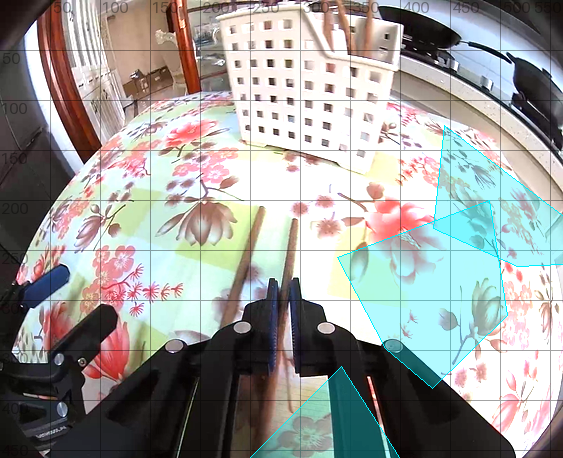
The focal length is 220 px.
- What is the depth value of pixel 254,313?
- The camera sees pixel 254,313 at a depth of 9.1 cm.
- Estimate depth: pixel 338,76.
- As far as I can tell, pixel 338,76 is 12.7 cm from the camera.
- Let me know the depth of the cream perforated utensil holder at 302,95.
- The cream perforated utensil holder at 302,95 lies at roughly 15.3 cm from the camera.
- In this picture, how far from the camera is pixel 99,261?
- From the viewpoint of this photo, pixel 99,261 is 14.8 cm away.
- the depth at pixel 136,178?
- Pixel 136,178 lies at roughly 21.3 cm from the camera.
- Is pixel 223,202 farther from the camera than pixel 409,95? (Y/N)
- N
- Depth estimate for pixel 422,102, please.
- The scene depth at pixel 422,102 is 37.5 cm.
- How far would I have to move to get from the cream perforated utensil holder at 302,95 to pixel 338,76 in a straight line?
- Going straight from the cream perforated utensil holder at 302,95 to pixel 338,76 covers 3.6 cm.
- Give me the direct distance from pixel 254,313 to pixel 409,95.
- The Euclidean distance from pixel 254,313 to pixel 409,95 measures 58.5 cm.
